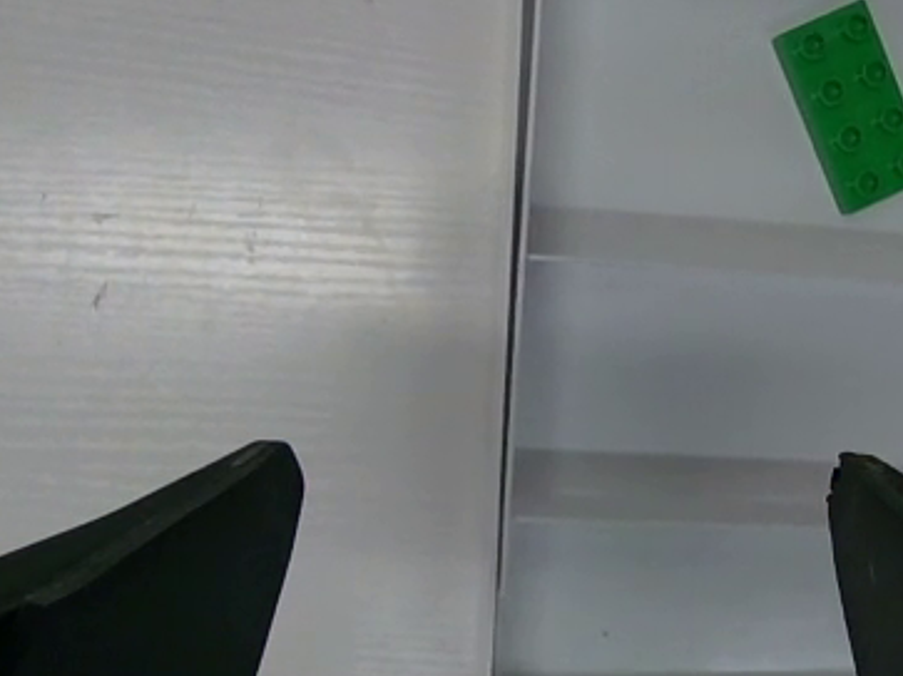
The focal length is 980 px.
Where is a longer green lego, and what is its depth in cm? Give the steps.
Location: (834, 55)
Edge pixels: (818, 19), (887, 194)
Apparent size = √((887 − 818)² + (194 − 19)²) = 188 px
True size ≈ 6.2 cm
Distance = focal length × true size / apparent size = 980 × 6.2 / 188 = 32.3 cm
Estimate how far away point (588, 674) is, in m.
0.340
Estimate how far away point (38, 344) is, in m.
0.307
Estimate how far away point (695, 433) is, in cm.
33.6
